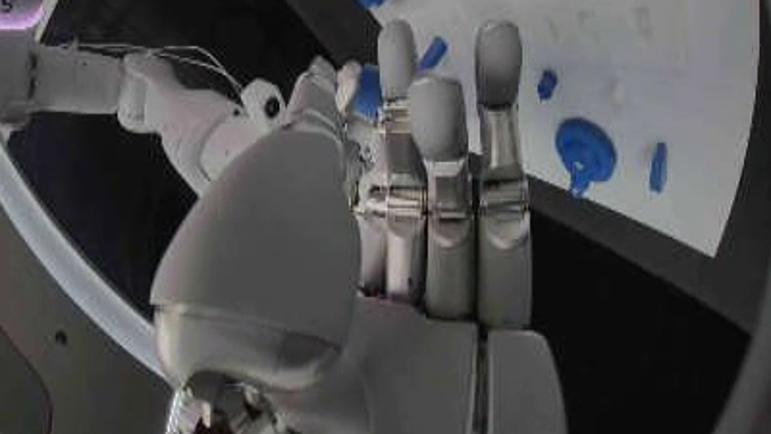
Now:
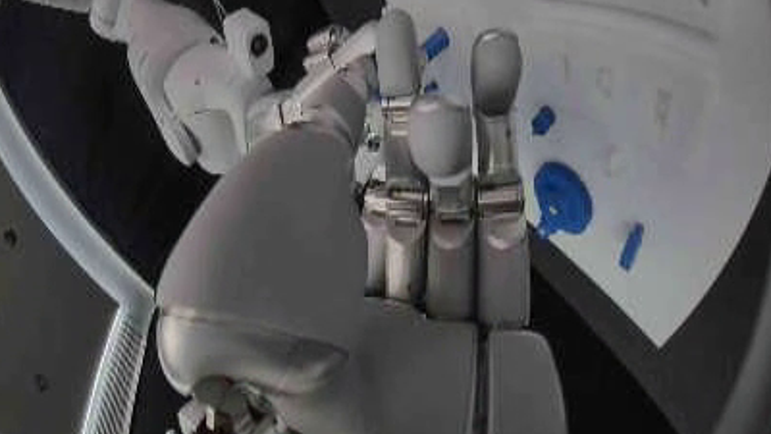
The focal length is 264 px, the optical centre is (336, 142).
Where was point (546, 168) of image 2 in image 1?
[563, 129]
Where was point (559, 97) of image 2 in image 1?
[555, 56]
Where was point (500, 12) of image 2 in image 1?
[483, 3]
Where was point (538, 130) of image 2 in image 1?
[545, 94]
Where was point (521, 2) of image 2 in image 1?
out of view
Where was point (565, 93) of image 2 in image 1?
[558, 50]
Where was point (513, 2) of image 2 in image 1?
out of view
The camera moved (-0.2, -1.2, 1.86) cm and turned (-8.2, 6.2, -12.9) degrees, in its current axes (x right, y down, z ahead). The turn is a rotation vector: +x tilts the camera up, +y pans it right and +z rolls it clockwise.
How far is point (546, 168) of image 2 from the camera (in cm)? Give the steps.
Same point in image 1: (563, 129)
Lens distortion: too large to triangulate
Depth by eye ≈ 18.7 cm
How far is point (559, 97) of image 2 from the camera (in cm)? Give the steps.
Same point in image 1: (555, 56)
Lens distortion: too large to triangulate
Depth by eye ≈ 14.7 cm
